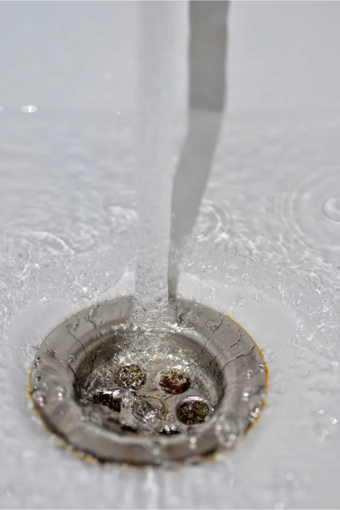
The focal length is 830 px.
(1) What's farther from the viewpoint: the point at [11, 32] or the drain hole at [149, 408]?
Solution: The point at [11, 32]
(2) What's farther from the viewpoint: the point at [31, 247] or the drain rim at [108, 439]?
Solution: The point at [31, 247]
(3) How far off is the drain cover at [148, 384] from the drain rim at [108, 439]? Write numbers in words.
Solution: Three centimetres
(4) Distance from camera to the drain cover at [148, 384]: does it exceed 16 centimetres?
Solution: Yep
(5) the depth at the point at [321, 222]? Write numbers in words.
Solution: Twenty-seven centimetres
